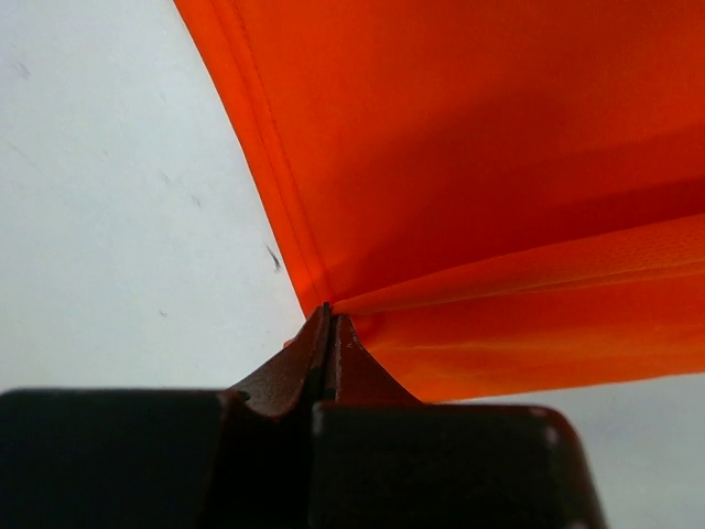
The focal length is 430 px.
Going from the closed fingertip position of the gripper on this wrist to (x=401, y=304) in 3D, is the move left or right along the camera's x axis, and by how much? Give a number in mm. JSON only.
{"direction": "right", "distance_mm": 25}

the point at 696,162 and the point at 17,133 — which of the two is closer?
the point at 696,162

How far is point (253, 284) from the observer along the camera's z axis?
0.193m

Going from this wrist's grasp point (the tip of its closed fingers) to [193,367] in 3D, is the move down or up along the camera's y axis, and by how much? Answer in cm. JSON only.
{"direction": "down", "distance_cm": 3.5}

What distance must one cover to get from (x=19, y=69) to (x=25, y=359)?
163mm

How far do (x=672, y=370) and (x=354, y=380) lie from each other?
159 mm

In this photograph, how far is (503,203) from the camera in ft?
0.502

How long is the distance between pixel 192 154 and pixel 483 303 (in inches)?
5.00

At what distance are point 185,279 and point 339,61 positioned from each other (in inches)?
4.65

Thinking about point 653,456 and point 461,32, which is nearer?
point 461,32

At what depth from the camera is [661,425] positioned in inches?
7.61

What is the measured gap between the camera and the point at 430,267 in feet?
0.552

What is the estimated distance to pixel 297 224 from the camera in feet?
0.564

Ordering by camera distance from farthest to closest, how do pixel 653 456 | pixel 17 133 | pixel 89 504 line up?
1. pixel 653 456
2. pixel 17 133
3. pixel 89 504

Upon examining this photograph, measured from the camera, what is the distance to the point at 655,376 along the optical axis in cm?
17.6

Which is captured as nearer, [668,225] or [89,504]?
[89,504]

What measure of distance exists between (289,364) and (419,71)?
0.100 meters

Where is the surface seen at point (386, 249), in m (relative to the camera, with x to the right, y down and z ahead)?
(0.014, -0.007, 0.169)

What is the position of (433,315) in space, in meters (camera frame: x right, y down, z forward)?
(0.032, 0.019, 0.166)

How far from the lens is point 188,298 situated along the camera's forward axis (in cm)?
20.3

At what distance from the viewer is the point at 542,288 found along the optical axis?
158mm

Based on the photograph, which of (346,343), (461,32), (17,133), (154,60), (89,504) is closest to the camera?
(89,504)

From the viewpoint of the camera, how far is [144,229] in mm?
189

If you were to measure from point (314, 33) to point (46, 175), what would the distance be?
0.134m

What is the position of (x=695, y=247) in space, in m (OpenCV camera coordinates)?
(0.112, -0.006, 0.139)

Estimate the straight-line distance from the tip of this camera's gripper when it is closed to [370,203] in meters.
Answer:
0.045

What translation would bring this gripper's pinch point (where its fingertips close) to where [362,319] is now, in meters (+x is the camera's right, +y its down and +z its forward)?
(0.011, 0.003, 0.020)
